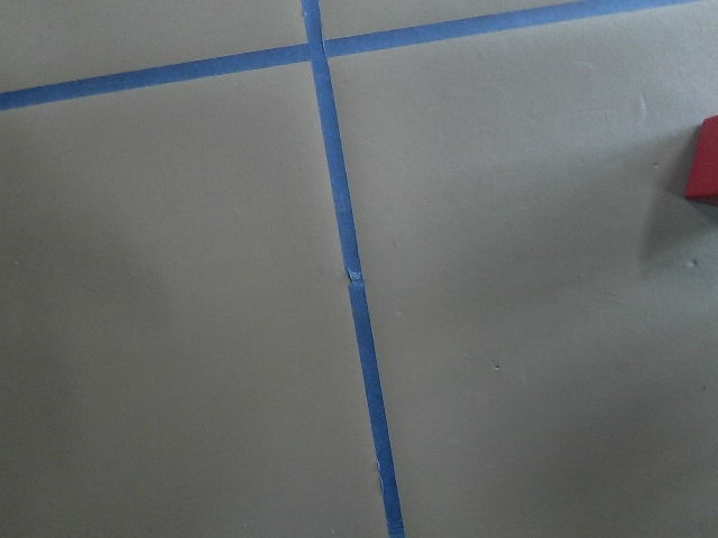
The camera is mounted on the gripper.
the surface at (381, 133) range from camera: 308 mm
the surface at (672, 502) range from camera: 329 mm
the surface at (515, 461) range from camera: 324 mm
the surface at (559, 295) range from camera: 318 mm
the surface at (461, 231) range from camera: 313 mm
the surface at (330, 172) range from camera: 309 mm
